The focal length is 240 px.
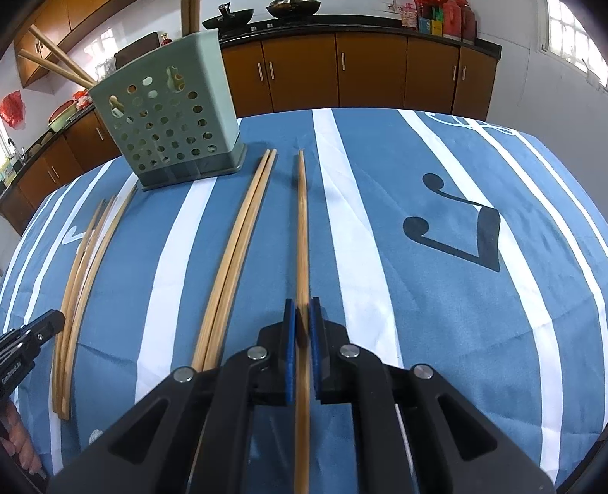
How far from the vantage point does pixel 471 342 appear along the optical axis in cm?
10.6

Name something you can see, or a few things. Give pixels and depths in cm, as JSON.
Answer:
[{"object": "single chopstick", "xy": [301, 228], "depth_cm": 16.7}]

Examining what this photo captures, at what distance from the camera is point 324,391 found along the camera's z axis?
0.065 metres

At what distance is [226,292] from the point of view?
137 millimetres

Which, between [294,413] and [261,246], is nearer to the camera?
[294,413]

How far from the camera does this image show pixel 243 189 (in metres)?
0.205

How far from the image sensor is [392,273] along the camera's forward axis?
5.52 inches

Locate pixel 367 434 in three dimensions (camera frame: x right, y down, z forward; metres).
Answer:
(0.016, 0.045, 0.043)

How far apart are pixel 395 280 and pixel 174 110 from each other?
222 millimetres

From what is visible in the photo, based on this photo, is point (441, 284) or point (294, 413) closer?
point (294, 413)

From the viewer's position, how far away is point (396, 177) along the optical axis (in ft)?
0.651

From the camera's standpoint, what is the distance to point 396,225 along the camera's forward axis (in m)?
0.164

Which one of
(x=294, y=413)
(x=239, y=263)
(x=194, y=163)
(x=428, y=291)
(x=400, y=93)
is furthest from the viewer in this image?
(x=400, y=93)

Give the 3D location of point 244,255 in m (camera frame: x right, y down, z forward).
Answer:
(-0.040, 0.006, 0.159)

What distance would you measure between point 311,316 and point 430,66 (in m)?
1.589

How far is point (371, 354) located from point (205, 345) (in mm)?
91

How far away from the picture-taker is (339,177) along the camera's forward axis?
202mm

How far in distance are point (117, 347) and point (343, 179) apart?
0.227 m
